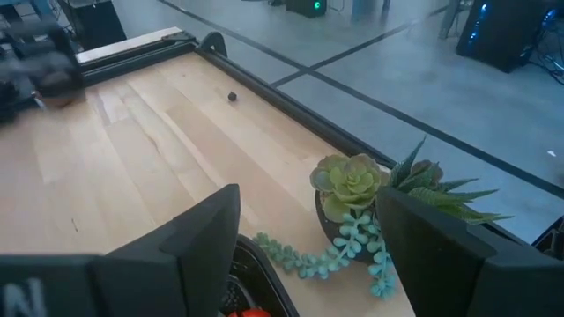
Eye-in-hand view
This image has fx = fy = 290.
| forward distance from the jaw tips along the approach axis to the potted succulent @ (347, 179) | 13.3 cm |
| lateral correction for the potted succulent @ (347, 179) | Right |
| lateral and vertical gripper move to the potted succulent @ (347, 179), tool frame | 4.7 cm to the right; 5.0 cm down |
